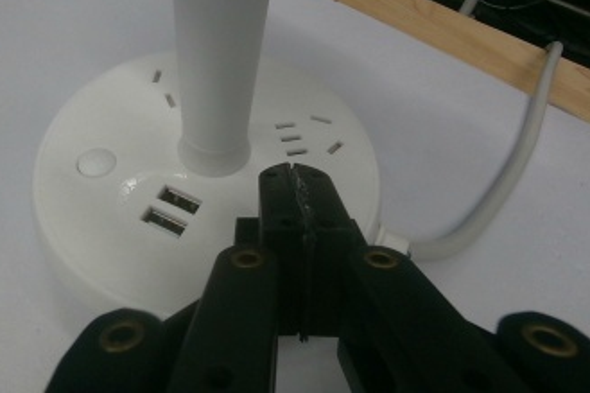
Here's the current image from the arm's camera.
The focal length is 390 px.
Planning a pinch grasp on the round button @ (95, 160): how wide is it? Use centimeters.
Width-wise, the round button @ (95, 160) comes in at 1.1 cm.
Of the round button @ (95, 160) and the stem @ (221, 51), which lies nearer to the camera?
Between the round button @ (95, 160) and the stem @ (221, 51), the lens is nearest to the stem.
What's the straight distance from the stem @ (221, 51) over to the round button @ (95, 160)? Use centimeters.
The actual distance between the stem @ (221, 51) and the round button @ (95, 160) is close to 6.0 cm.
